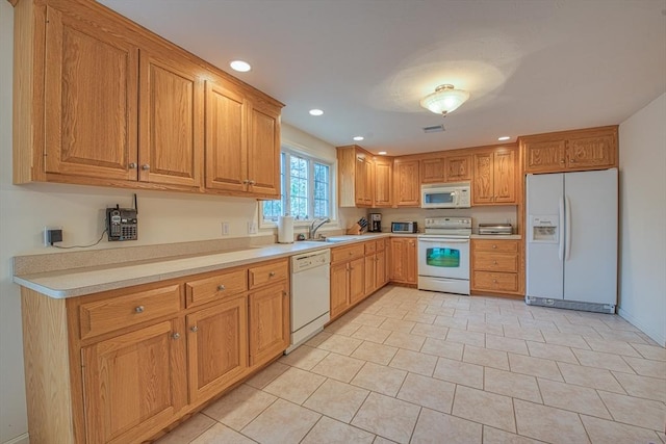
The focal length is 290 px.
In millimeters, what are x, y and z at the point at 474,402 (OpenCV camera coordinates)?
(911, 1170, 1896)

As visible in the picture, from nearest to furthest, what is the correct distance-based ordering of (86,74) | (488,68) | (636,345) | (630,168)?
(86,74), (488,68), (636,345), (630,168)

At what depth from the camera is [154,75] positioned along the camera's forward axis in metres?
1.80

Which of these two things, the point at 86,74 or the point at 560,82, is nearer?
the point at 86,74

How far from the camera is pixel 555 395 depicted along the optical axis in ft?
6.44

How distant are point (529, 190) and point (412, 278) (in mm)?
2090

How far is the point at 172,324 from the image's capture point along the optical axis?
1580 mm

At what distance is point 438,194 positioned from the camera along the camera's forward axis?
492cm

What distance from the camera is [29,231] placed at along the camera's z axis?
1.51 m

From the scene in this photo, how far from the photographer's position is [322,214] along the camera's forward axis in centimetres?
438

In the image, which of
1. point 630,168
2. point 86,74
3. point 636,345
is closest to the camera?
point 86,74

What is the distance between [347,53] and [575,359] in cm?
304

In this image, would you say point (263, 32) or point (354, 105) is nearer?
point (263, 32)

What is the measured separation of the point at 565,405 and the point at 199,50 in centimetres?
331

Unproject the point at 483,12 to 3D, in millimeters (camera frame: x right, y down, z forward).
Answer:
(811, -1129, 1584)

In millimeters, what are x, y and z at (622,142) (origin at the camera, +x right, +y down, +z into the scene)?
(3413, -931, 3457)

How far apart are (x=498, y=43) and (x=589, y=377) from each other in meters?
2.45

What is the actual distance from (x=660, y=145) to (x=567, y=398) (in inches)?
100

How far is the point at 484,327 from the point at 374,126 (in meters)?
2.60

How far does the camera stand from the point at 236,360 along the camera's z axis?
1997mm

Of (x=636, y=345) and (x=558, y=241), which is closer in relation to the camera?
(x=636, y=345)

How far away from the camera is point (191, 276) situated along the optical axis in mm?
1687

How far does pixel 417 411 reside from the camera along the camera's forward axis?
5.99 ft
